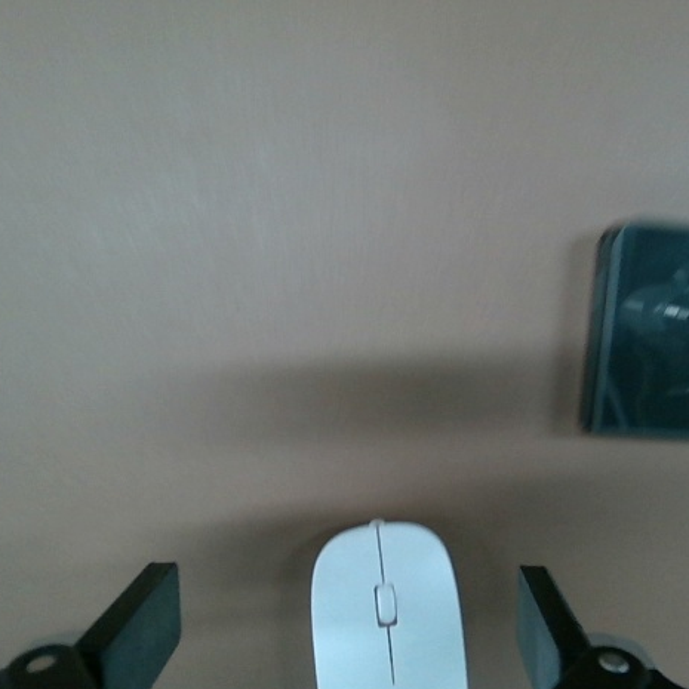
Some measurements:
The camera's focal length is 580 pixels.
Question: How far does the camera sit from the mouse near column 388, row 636 (cm)? Return JSON.
Answer: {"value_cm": 22.0}

Question: What left/right and up/down correction puts the mouse near column 388, row 636 dead ahead of the jaws (cm)? Return JSON. Count left and down as positive.
Answer: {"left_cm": -1.2, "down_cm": 4.8}

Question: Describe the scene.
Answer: A white computer mouse lies on a plain, light surface between two dark gripper fingers at the bottom of the view. A dark, glossy, rounded-corner object is partly visible at the right edge. Soft shadows fall across the surface.

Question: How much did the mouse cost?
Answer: The photo doesn't show the mouse's price, so I can't tell.

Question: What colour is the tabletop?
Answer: Greyish beige.

